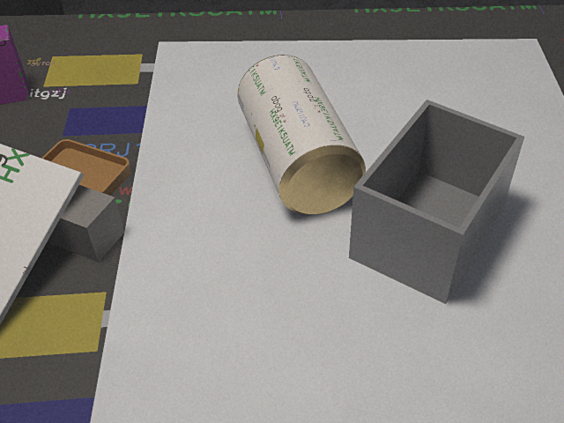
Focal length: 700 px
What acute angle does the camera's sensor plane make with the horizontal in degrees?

around 43 degrees

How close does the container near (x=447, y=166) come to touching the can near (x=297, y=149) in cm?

around 1.8 cm

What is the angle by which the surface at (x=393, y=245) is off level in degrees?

around 90 degrees

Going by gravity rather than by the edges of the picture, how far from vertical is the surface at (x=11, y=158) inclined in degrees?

around 67 degrees

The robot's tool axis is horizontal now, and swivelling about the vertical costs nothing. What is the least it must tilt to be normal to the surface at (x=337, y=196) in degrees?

around 0 degrees

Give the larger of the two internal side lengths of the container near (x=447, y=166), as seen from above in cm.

around 9.9 cm

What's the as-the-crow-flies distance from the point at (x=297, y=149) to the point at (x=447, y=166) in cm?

around 12.4 cm

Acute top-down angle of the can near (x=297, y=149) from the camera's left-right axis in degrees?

around 73 degrees

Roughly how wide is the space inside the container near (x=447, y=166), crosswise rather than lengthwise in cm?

around 6.8 cm

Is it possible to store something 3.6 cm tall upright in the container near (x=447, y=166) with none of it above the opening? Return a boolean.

true

